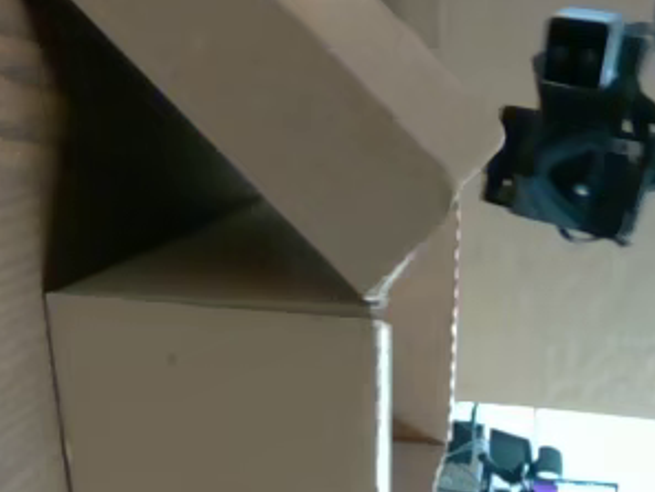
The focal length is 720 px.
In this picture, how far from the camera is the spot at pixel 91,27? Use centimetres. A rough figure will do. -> 23 cm.
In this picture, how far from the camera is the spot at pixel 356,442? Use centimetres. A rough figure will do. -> 19 cm.
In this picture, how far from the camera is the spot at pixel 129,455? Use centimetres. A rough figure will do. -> 21 cm.
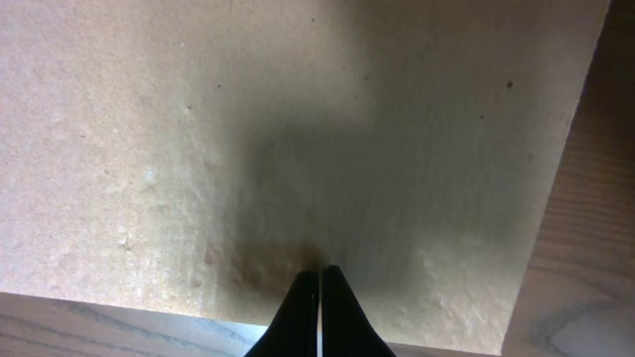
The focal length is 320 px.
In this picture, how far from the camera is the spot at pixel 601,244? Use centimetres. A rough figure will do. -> 20 cm.
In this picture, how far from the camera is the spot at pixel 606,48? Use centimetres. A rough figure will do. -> 18 cm.
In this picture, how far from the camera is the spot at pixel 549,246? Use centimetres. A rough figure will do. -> 20 cm.
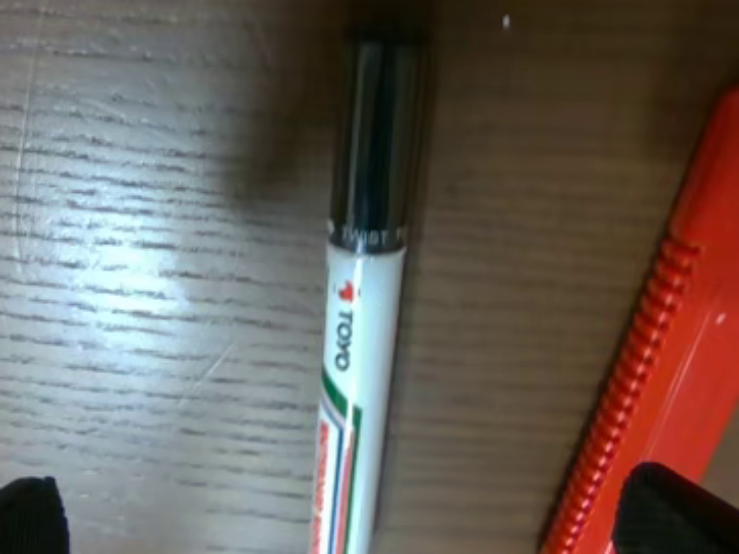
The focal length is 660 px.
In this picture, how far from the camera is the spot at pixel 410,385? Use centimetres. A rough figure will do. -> 15 cm.
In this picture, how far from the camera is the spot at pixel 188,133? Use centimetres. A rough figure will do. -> 12 cm.
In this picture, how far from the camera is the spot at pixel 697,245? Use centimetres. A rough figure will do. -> 13 cm.
